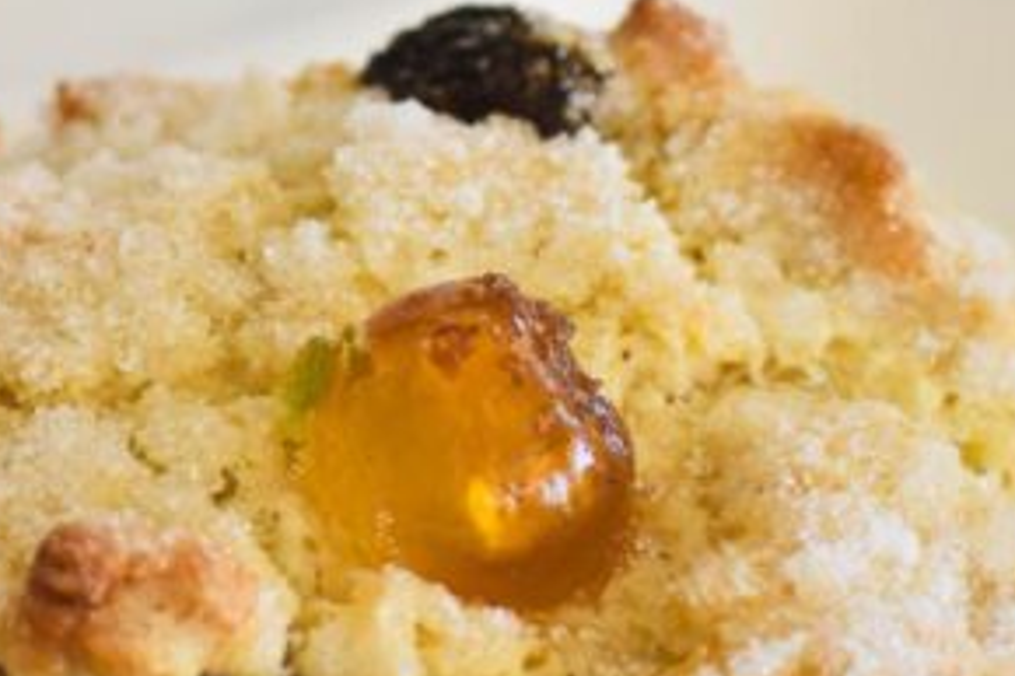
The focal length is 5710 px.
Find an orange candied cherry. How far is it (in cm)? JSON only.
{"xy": [467, 446], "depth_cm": 23.3}
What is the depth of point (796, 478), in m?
0.238
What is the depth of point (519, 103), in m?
0.254
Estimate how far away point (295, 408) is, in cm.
23.8
